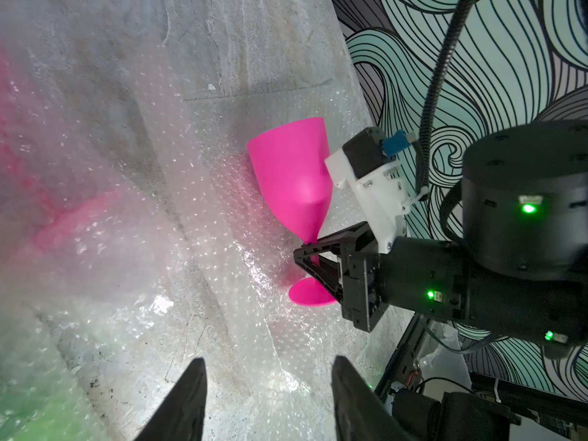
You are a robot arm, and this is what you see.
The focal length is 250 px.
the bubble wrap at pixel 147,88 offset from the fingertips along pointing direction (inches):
7.7
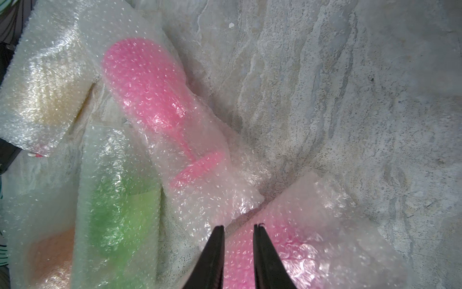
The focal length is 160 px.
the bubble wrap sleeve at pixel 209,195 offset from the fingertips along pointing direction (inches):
2.6
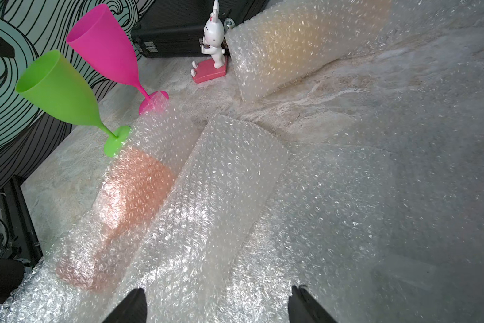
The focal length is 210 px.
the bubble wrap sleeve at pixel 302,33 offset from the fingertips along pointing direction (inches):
10.9
